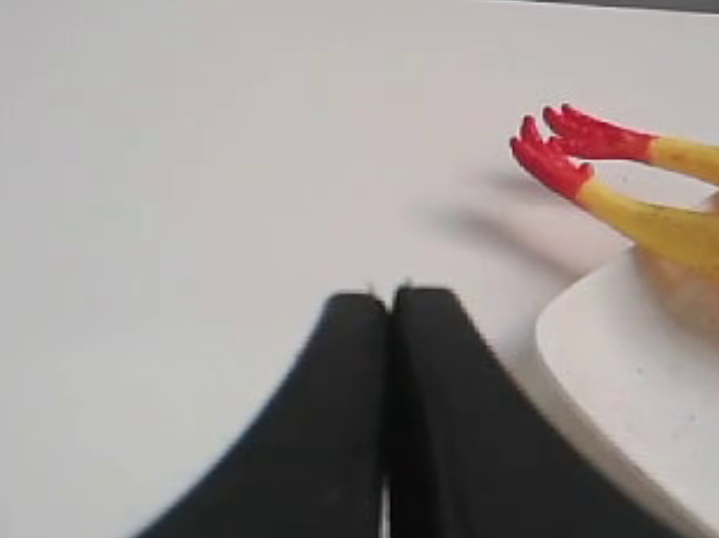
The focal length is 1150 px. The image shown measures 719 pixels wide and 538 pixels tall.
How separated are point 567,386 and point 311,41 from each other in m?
0.285

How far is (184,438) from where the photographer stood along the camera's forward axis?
1.259ft

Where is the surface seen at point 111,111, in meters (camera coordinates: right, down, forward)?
(-0.118, -0.075, 0.548)

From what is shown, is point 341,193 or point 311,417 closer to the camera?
point 311,417

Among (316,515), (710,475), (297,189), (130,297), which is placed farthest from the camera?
(297,189)

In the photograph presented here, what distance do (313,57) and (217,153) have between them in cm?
10.7

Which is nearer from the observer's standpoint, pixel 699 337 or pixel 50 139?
pixel 699 337

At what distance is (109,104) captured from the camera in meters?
0.552

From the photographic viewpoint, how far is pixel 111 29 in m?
0.619

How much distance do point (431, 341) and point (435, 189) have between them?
15.91 inches

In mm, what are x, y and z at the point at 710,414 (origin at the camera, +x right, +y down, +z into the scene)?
(117, 48, 394)

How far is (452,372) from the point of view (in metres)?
0.099

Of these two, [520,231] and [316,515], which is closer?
[316,515]

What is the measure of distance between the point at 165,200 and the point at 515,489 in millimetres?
422

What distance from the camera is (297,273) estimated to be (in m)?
0.454

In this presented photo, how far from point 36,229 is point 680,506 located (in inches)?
10.47

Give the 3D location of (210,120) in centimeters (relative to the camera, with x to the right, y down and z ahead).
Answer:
(-7.1, -7.0, 54.3)

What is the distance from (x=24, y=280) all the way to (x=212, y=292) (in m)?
0.071

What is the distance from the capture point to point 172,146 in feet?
1.723

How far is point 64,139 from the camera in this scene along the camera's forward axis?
52.5 cm

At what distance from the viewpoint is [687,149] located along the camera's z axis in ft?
1.524

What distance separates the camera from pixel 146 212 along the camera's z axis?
0.483m

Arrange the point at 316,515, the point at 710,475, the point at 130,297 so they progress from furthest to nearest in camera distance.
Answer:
1. the point at 130,297
2. the point at 710,475
3. the point at 316,515
